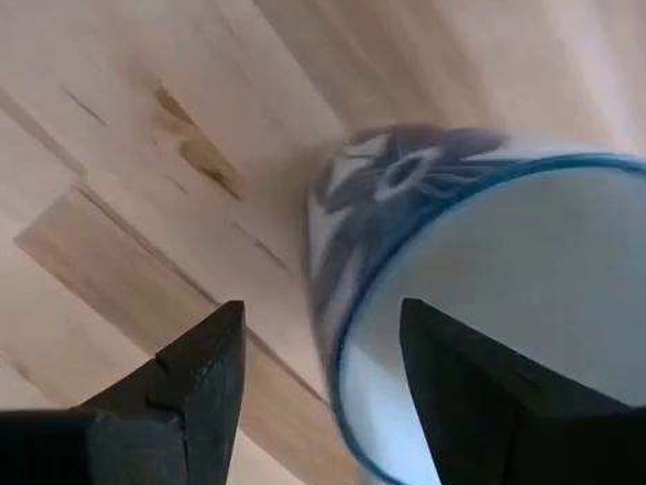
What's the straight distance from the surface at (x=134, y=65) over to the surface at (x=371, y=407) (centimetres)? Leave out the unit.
14.0
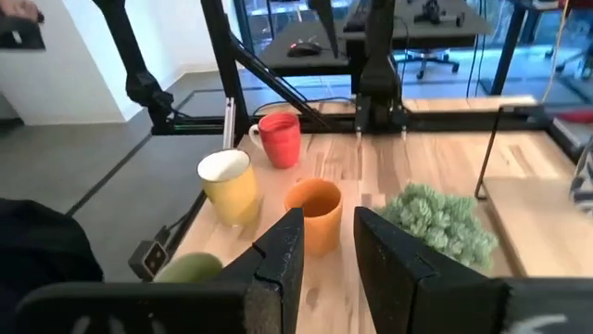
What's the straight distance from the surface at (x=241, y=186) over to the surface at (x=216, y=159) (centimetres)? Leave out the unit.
8.1
